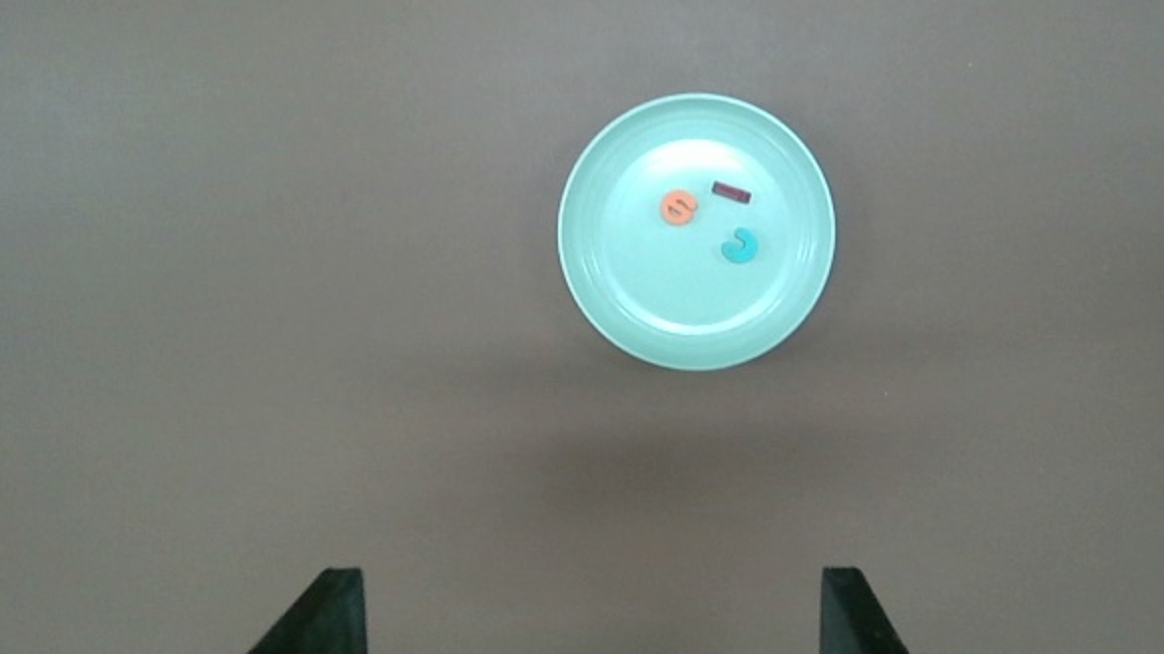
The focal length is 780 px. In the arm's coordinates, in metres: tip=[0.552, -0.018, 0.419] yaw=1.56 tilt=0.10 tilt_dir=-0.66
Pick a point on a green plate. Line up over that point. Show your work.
Green plate: at (706, 292)
Where the gripper would land: (664, 280)
Gap right in the image ≈ 0.031 m
Gap up in the image ≈ -0.009 m
Image right, in the arm's axes = (cos(yaw), sin(yaw)) = (cos(1.56), sin(1.56)) = (0.011, 1.000)
Image up, in the arm's axes = (-sin(yaw), cos(yaw)) = (-1.000, 0.011)
Move = gap right * image right + gap up * image up = 0.031 * (0.011, 1.000) + (-0.009) * (-1.000, 0.011) = (0.009, 0.031) m
New position = tip + move = (0.552, -0.018) + (0.009, 0.031) = (0.561, 0.013) m
Distance to move = sqrt(0.009^2 + 0.031^2) = 0.032 m
Already lined up (within 0.02 m)? 0.032 >= 0.02, so no
